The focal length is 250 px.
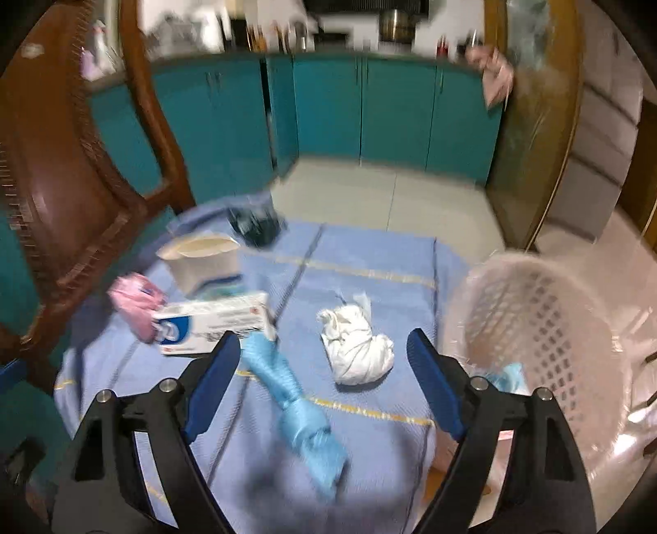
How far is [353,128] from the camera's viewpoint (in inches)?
55.16

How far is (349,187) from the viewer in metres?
1.380

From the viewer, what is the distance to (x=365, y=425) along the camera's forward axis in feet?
0.573

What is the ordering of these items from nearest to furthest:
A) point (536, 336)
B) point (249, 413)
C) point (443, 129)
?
point (249, 413)
point (536, 336)
point (443, 129)

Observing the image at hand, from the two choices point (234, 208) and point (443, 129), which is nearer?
point (234, 208)

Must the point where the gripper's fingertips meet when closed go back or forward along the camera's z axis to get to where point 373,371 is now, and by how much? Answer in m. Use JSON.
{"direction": "forward", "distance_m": 0.059}

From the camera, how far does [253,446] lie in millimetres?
163

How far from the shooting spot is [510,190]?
0.991 meters

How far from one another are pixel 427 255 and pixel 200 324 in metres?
0.284

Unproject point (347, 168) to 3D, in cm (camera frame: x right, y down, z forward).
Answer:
(14.9, -64.4, 156.9)

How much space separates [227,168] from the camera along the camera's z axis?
3.180 ft

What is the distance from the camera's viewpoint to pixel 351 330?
0.632ft

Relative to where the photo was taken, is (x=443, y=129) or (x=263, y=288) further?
(x=443, y=129)

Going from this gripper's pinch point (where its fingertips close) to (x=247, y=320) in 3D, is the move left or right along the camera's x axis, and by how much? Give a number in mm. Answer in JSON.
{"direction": "left", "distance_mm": 71}

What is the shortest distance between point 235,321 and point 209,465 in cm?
13.8

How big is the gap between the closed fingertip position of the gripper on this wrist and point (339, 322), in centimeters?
8.2

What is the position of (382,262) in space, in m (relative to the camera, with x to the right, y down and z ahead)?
(0.072, -0.006, 0.313)

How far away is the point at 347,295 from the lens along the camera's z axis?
10.93 inches

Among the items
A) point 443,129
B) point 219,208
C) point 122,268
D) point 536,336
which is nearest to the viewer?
point 536,336

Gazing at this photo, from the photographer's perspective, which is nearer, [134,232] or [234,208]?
[134,232]

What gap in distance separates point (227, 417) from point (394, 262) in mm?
256

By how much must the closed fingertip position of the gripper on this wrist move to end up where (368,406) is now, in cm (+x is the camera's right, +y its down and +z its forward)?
(3.5, 8.0, 5.8)

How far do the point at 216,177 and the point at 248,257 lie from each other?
0.761m

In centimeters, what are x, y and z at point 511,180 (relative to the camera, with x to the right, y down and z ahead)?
(95.2, -44.3, 97.8)

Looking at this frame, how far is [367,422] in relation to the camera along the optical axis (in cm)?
17.7

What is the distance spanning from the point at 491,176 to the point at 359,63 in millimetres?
1040

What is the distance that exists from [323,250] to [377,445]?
241 millimetres
